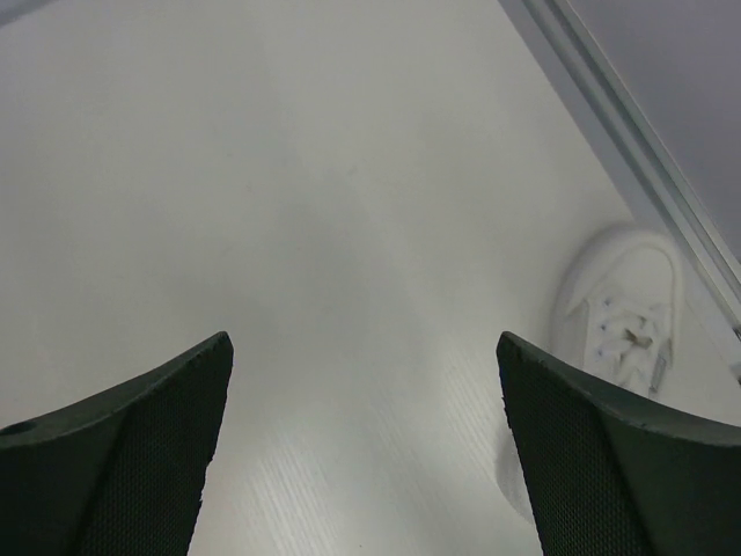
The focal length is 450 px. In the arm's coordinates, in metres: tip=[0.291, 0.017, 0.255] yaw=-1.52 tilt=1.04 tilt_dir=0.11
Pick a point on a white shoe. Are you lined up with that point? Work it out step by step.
White shoe: at (621, 295)
Where the gripper would land if lowered straight down: (393, 351)
Gap right in the image ≈ 0.167 m
Gap up in the image ≈ 0.037 m
Image right, in the arm's axes = (cos(yaw), sin(yaw)) = (cos(-1.52), sin(-1.52)) = (0.051, -0.999)
Image up, in the arm's axes = (-sin(yaw), cos(yaw)) = (0.999, 0.051)
Move = gap right × image right + gap up × image up = 0.167 × (0.051, -0.999) + 0.037 × (0.999, 0.051) = (0.045, -0.165) m
Goal = tip + move = (0.291, 0.017) + (0.045, -0.165) = (0.336, -0.148) m
Distance to move = √(0.045² + (-0.165)²) = 0.171 m
Lined up (within 0.02 m)? 0.171 ≥ 0.02, so no
